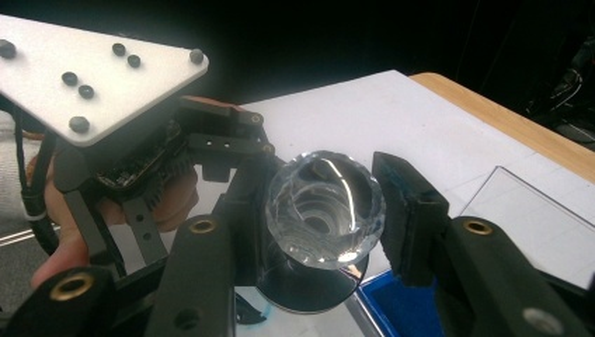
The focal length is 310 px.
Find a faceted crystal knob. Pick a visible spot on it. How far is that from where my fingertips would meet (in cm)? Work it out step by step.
Where the fingertips would meet: pixel (321, 186), depth ~ 11.2 cm
Faceted crystal knob: pixel (324, 200), depth ~ 9.1 cm
Ahead = object depth - fingertip depth = 9.1 - 11.2 = -2.1 cm
Right of the fingertips ~ -0.1 cm
Down from the fingertips ~ 0.3 cm
Straight-line distance = sqrt(ahead**2 + right**2 + down**2) = sqrt((-2.1)**2 + (-0.1)**2 + 0.3**2) = 2.1 cm
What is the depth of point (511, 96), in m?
1.311
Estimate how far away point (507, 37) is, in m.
1.187
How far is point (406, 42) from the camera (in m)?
1.230
